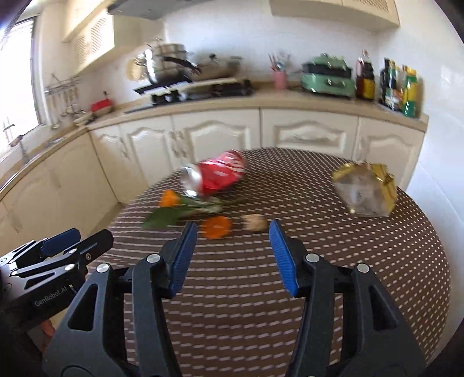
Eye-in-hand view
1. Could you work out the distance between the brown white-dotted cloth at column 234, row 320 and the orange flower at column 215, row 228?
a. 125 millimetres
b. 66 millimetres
a.
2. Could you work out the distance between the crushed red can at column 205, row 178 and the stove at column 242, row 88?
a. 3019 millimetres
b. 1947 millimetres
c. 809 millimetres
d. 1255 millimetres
c.
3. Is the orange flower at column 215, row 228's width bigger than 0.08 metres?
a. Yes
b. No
b.
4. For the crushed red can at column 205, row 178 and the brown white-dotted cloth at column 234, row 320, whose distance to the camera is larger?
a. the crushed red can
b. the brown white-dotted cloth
a.
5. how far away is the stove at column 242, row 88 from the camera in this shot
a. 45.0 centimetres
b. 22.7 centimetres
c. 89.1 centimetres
c.
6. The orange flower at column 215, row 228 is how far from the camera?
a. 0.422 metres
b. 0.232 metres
b.
